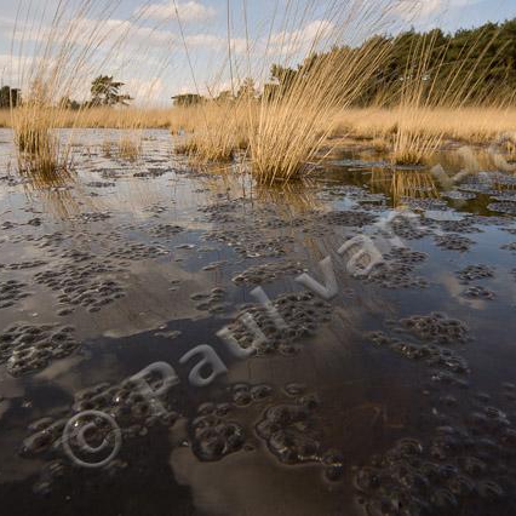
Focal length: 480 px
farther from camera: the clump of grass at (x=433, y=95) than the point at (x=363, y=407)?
yes

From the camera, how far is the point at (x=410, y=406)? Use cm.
47.8 centimetres

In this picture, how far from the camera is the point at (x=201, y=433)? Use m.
0.443 metres

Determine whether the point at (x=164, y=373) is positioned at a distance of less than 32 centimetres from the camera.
no

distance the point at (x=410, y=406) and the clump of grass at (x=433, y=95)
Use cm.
227.7 centimetres

